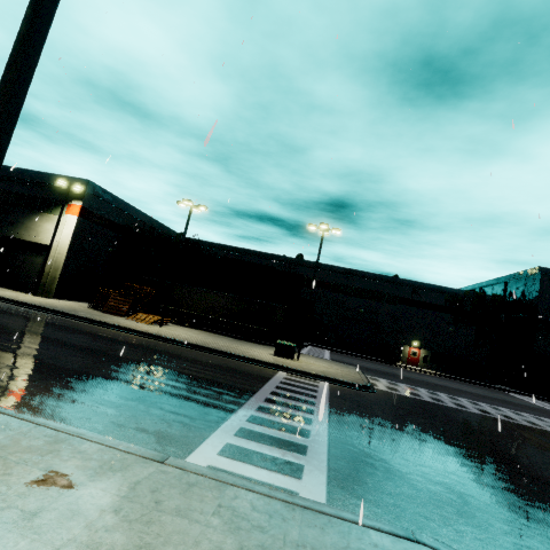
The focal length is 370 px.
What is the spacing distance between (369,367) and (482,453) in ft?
76.6

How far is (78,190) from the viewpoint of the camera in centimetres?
3265

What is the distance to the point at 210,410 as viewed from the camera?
11173 mm

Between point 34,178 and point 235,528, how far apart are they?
3764 centimetres

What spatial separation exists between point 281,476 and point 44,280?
31928 mm

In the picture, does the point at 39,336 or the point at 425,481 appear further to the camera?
the point at 39,336

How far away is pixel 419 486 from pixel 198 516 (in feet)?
19.6

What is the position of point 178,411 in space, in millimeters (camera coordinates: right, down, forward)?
(-2686, 3765, 10428)

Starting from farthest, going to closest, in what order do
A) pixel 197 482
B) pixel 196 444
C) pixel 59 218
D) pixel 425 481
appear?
pixel 59 218, pixel 425 481, pixel 196 444, pixel 197 482

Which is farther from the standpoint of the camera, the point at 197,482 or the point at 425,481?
the point at 425,481

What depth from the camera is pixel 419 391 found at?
2649 cm

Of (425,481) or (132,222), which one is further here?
(132,222)

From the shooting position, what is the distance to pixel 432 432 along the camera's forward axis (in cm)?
1471

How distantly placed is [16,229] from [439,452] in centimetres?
3703

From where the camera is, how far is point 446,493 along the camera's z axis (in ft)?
29.1

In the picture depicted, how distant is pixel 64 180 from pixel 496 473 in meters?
33.3

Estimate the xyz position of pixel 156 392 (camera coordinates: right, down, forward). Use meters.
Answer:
(-3.74, 3.67, 11.83)

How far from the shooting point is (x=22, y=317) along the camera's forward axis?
20287 millimetres

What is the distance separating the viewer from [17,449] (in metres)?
6.02

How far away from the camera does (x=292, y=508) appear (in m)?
6.11

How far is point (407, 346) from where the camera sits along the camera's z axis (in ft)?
157

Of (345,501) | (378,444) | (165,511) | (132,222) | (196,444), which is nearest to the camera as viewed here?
(165,511)

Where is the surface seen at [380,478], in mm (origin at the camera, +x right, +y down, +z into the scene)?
(2491, 4749, 8896)
